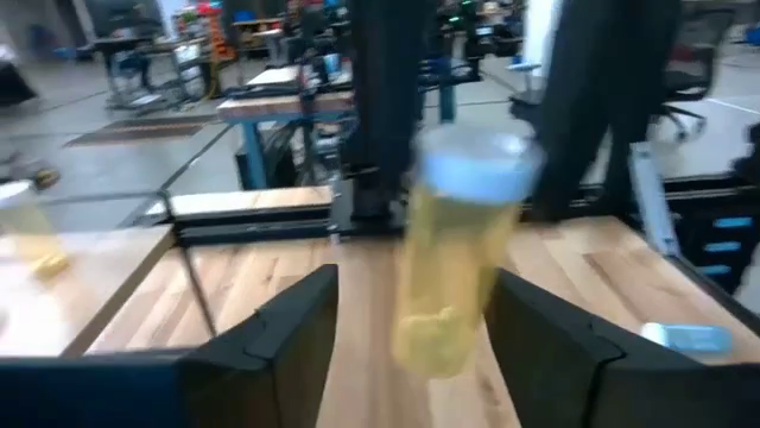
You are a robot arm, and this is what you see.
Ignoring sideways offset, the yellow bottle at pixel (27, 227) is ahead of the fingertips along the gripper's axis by 14.3 centimeters.
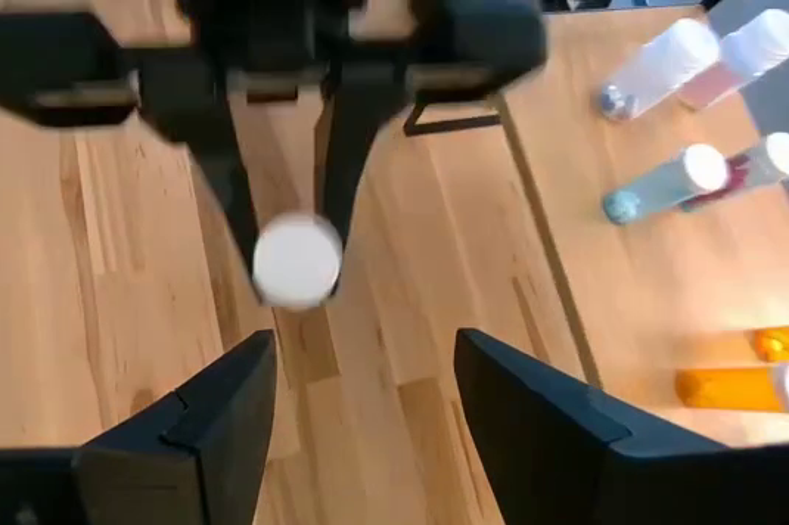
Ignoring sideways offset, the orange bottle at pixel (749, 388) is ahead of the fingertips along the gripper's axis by 10.9 centimeters.
